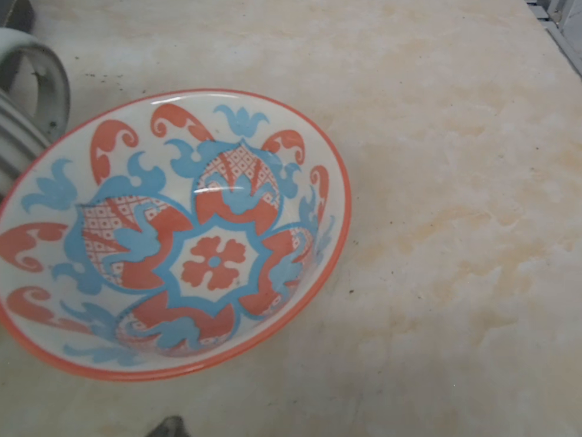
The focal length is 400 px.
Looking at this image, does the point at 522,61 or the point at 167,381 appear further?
the point at 522,61

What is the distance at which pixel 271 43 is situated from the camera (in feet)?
0.96

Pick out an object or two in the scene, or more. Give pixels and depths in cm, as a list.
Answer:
- red-and-blue patterned bowl (172, 237): 19.2 cm

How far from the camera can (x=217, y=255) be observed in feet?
0.62

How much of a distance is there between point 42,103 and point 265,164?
4.72 inches

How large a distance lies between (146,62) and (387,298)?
0.707ft

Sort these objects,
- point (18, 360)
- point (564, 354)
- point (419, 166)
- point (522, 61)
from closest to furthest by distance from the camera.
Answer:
point (564, 354) → point (18, 360) → point (419, 166) → point (522, 61)

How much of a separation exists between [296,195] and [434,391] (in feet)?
0.32

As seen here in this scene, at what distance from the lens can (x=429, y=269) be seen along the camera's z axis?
185mm

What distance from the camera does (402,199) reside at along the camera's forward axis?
20.9 cm

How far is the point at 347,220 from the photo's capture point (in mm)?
138

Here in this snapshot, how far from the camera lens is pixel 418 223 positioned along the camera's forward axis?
200 millimetres

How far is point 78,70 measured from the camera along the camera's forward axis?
283 millimetres

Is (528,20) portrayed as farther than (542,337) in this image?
Yes

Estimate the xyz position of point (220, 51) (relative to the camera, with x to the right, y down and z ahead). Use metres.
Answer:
(-0.046, -0.108, 0.290)

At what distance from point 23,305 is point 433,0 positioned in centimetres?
33.8

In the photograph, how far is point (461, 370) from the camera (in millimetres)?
159

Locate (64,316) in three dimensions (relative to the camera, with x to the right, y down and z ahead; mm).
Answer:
(-68, 28, 149)
